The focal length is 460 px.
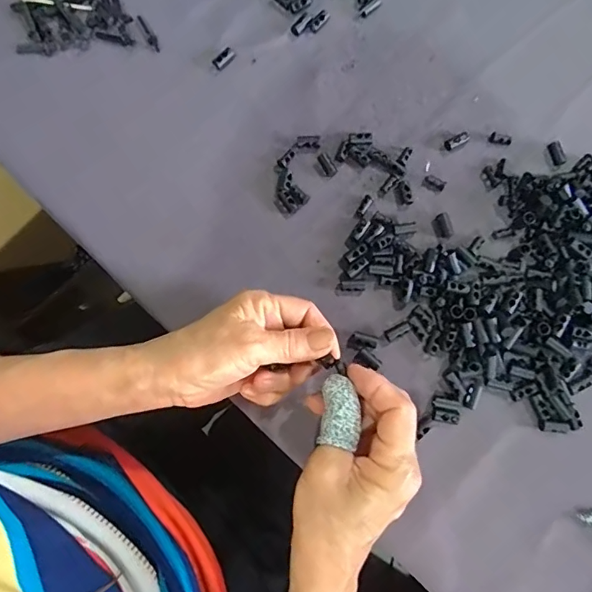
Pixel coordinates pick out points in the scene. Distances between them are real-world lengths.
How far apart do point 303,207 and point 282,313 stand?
100 millimetres

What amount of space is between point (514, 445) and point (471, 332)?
0.086m

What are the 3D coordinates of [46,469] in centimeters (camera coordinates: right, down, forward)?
(-17.5, 12.1, 32.4)

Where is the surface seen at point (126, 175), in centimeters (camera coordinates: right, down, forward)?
(-13.1, -9.3, 35.7)

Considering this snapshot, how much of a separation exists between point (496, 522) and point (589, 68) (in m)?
0.371

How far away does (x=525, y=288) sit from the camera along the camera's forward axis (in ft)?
1.129

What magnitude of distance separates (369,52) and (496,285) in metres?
0.217

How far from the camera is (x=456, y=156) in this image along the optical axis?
370 mm

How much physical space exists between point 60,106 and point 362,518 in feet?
1.198

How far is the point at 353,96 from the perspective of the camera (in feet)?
1.239

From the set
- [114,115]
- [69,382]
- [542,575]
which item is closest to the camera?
[69,382]

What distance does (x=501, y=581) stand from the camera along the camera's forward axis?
31.5 cm

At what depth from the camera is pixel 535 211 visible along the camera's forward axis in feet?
1.136

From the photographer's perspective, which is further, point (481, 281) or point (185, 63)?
point (185, 63)

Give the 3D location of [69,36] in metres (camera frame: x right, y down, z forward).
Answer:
(-0.185, -0.212, 0.378)

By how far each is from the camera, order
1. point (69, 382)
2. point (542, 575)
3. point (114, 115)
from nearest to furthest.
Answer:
point (69, 382) → point (542, 575) → point (114, 115)

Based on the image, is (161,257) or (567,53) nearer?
(161,257)

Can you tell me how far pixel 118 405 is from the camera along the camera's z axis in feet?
0.926

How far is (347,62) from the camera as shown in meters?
0.381

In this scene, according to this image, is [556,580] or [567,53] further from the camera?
[567,53]

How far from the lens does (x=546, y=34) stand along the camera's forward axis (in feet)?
1.292

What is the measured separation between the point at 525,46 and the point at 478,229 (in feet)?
0.562

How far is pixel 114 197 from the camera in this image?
350 mm
